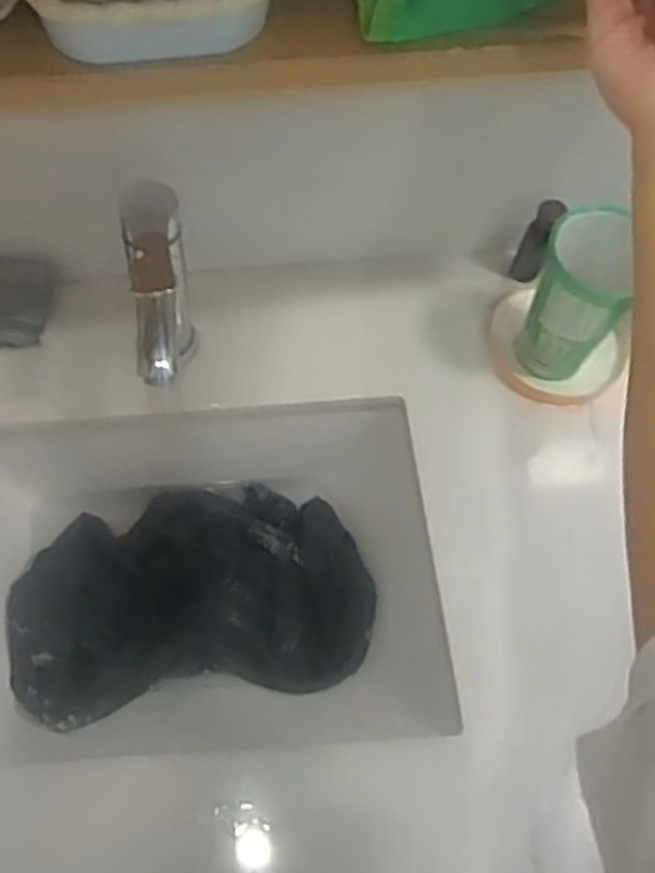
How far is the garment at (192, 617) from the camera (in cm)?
77.1
